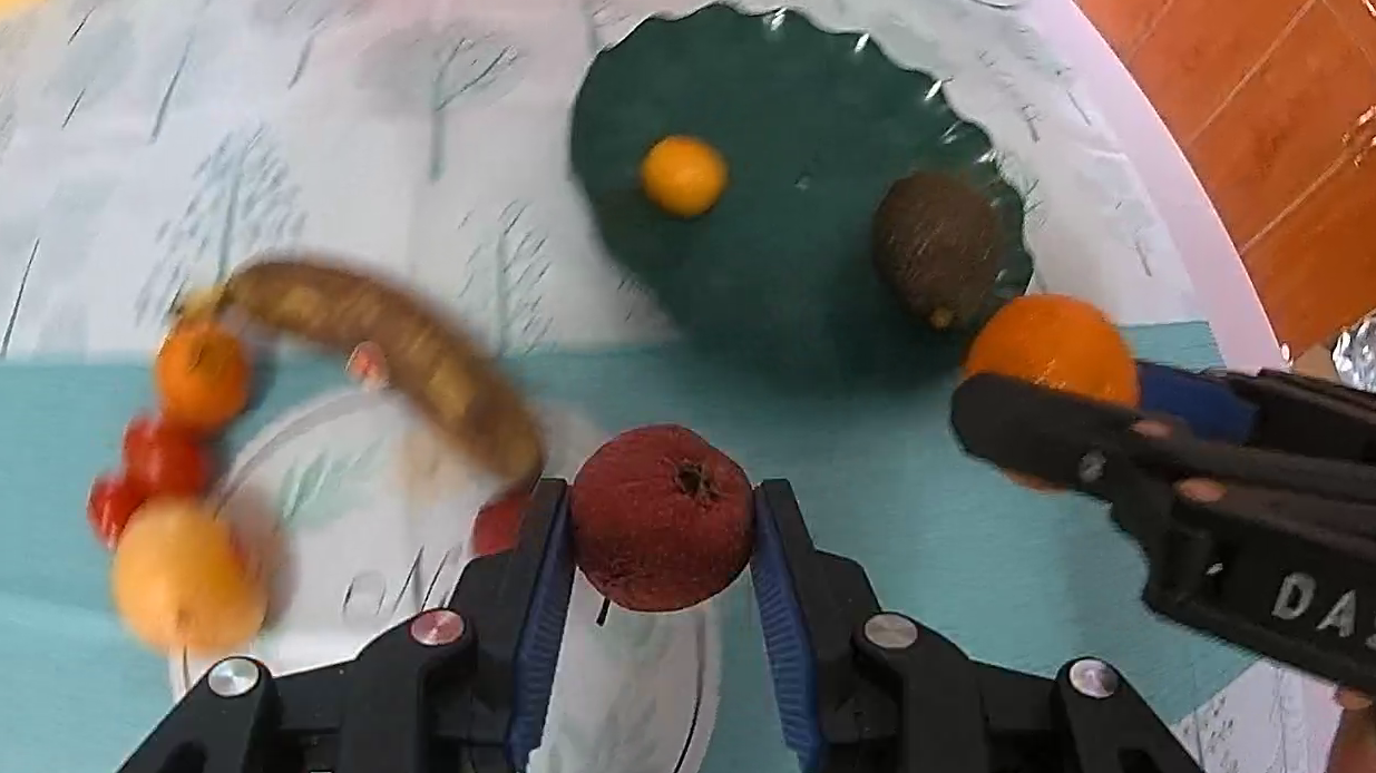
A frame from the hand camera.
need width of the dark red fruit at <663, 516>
approx. 30 millimetres
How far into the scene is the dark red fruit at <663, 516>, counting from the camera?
approx. 106 millimetres
